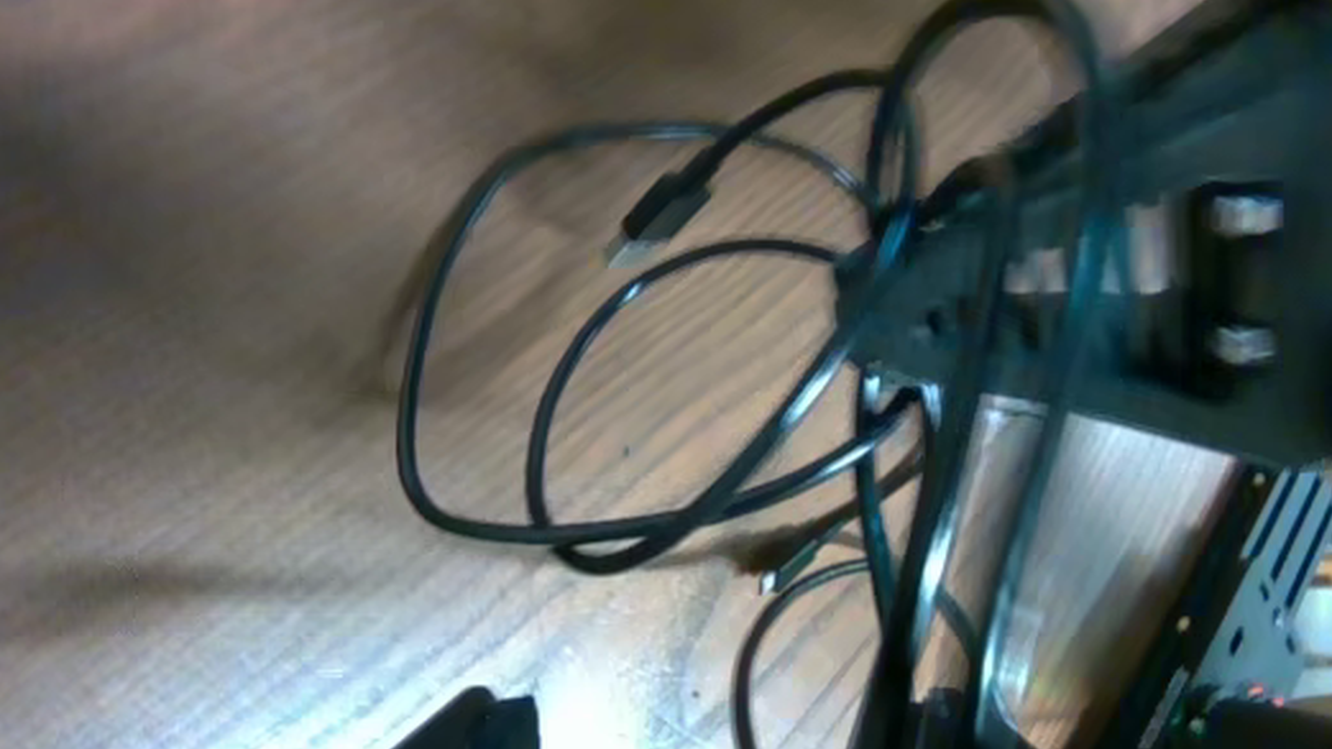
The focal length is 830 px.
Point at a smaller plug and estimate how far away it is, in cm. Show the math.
Position in the image: (673, 200)
Edge pixels: (608, 265), (695, 179)
Size in pixels = √((695 − 608)² + (265 − 179)²) = 122 px
True size ≈ 3.8 cm
Distance from the camera = focal length × true size / size in pixels = 830 × 3.8 / 122 = 25.9 cm
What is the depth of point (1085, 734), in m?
0.358
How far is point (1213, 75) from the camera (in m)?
0.102
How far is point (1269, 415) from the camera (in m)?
0.119
